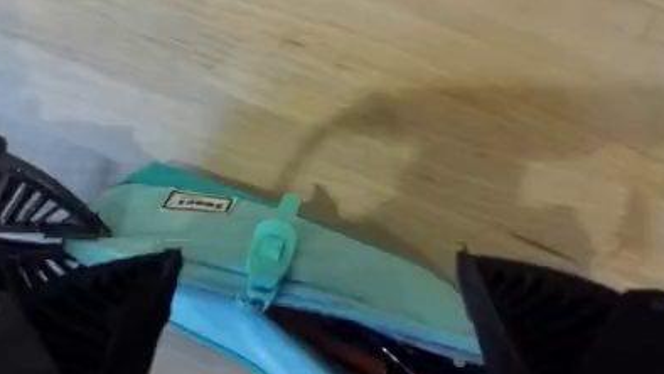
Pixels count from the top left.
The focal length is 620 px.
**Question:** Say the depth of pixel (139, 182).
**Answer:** 0.310 meters

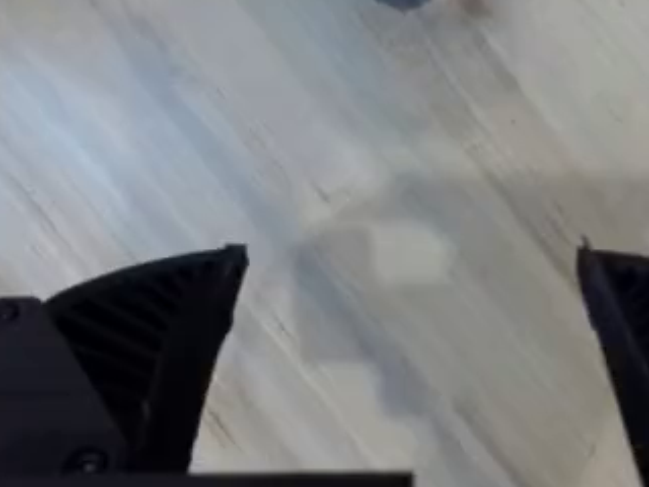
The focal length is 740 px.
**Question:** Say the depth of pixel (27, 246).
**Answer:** 0.430 meters

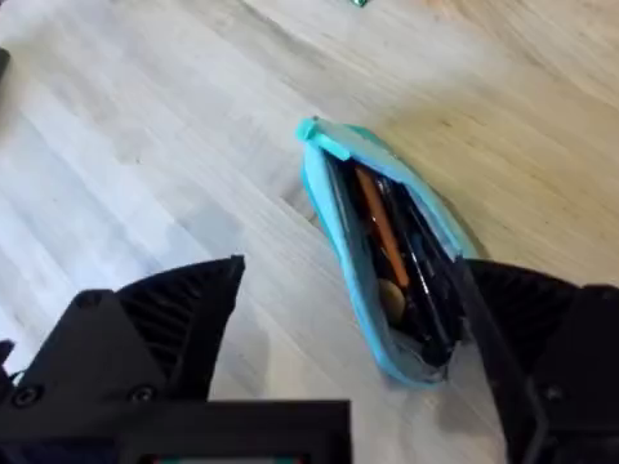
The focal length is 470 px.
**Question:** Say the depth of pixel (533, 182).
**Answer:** 0.369 meters

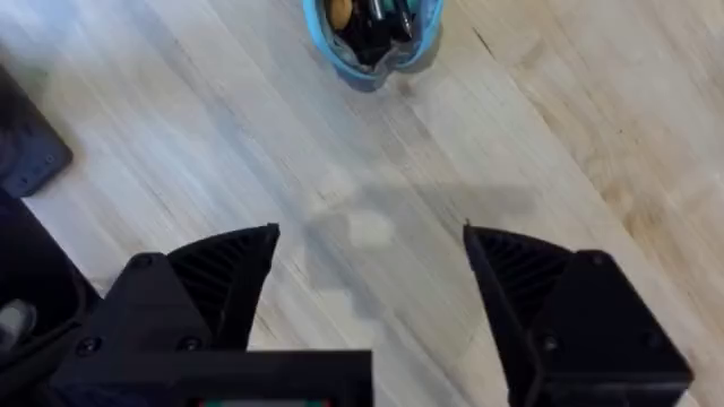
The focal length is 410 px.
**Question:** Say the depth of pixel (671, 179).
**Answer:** 0.390 meters

